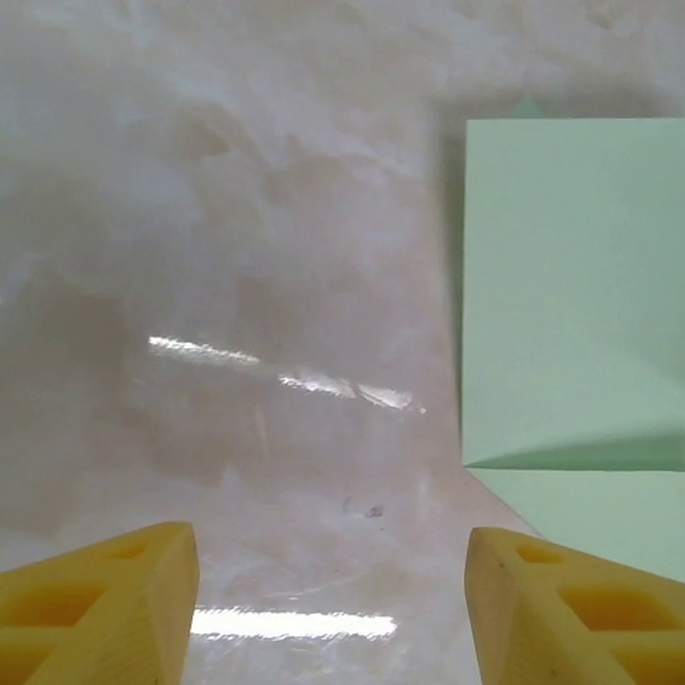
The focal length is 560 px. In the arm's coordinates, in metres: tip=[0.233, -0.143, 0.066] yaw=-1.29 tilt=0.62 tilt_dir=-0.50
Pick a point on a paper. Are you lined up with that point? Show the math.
Paper: pixel (610, 227)
Going straight down, the gripper lands at: (235, 474)
Offset right in the image ≈ 0.121 m
Offset up in the image ≈ 0.071 m
Image right, in the arm's axes = (cos(yaw), sin(yaw)) = (cos(-1.29), sin(-1.29)) = (0.277, -0.961)
Image up, in the arm's axes = (-sin(yaw), cos(yaw)) = (0.961, 0.277)
Move = offset right · image right + offset up · image up = 0.121 · (0.277, -0.961) + 0.071 · (0.961, 0.277) = (0.102, -0.097) m
Target = tip + move = (0.233, -0.143) + (0.102, -0.097) = (0.335, -0.240) m
Length of the move = √(0.102² + (-0.097)²) = 0.141 m
Lined up (within 0.02 m)? 0.141 ≥ 0.02, so no
